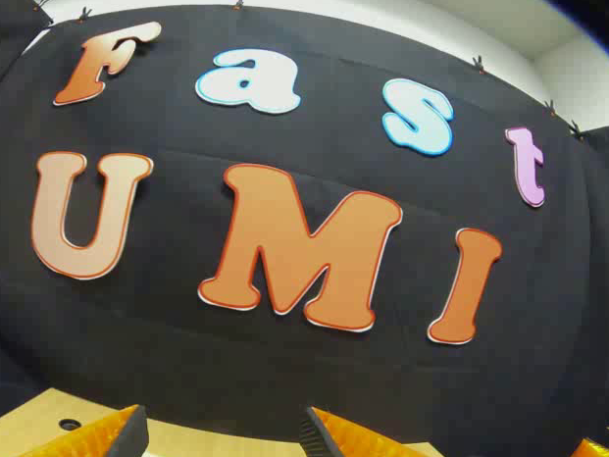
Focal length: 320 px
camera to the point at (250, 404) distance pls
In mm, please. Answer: 608
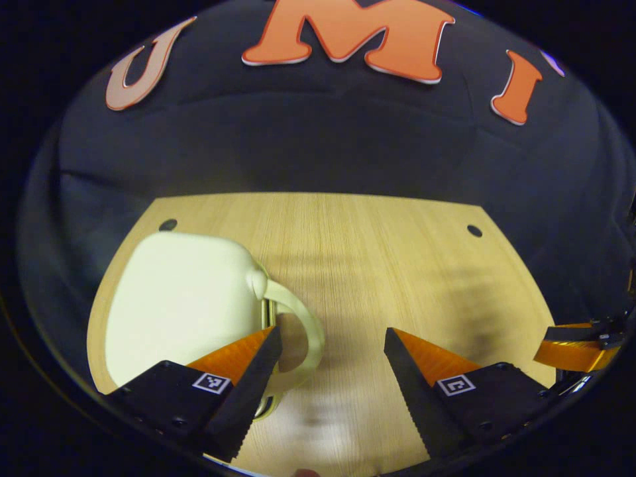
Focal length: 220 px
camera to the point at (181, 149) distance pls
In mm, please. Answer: 314
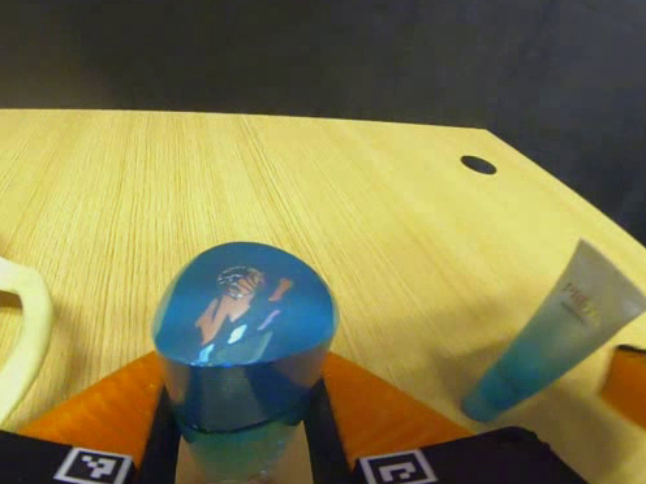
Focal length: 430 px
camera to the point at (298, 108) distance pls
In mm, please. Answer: 541
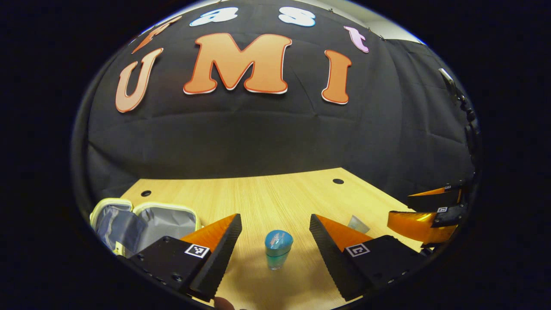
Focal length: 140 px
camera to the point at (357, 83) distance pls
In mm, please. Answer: 502
